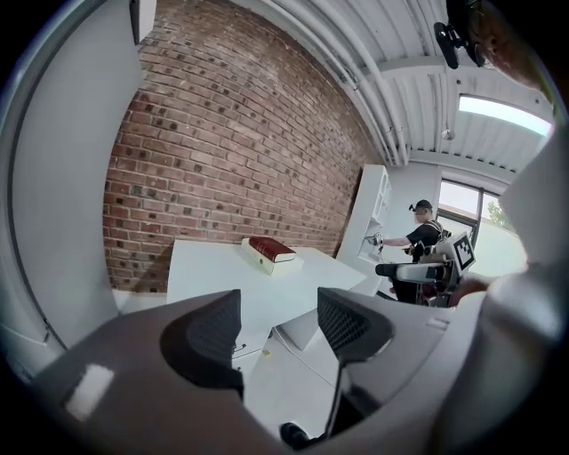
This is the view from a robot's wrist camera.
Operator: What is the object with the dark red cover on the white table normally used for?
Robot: It appears to be a book, which is normally used for reading.
Operator: Along the viewing direction, how far away is the desk at column 213, row 276 in meters?
Robot: 0.47
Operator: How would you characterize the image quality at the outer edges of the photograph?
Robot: The outer edges are darkened and visibly distorted by the wide-angle lens.
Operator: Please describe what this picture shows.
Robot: The picture shows a wide-angle view past two dark gripper fingers toward a white table holding a thick red-and-cream object resembling a book, with a brick wall behind it and a person in a dark cap and shirt standing near a window to the right.
